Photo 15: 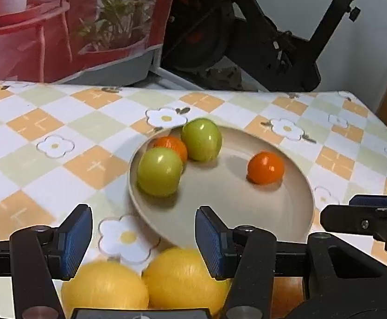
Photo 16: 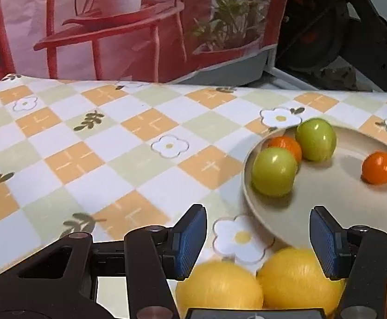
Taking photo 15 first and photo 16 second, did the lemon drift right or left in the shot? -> Right.
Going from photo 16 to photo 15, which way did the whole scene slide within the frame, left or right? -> Left.
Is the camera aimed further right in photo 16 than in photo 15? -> No.
